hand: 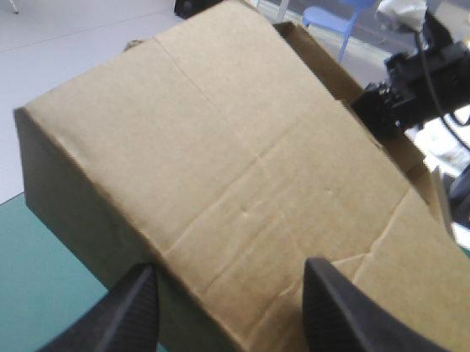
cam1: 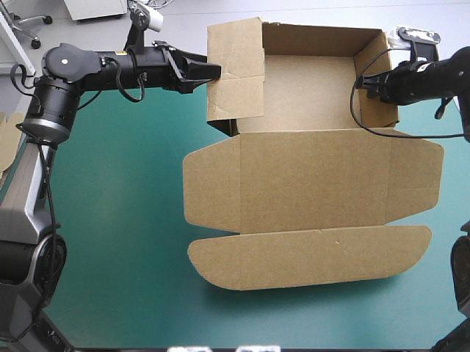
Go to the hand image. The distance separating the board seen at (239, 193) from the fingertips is 3.2 centimeters.
